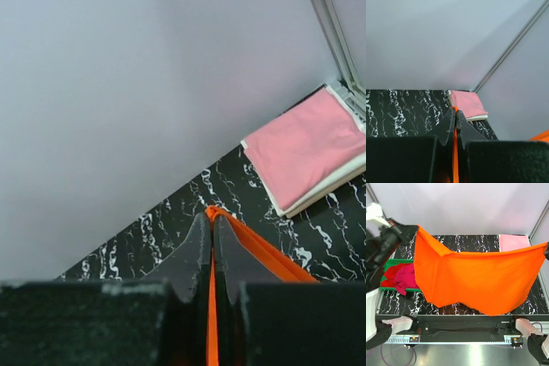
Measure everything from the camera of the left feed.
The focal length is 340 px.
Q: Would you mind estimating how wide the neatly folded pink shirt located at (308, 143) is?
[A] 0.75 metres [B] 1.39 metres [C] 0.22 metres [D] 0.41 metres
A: C
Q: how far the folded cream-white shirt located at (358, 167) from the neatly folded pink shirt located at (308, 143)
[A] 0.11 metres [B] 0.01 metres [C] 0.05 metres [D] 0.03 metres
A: A
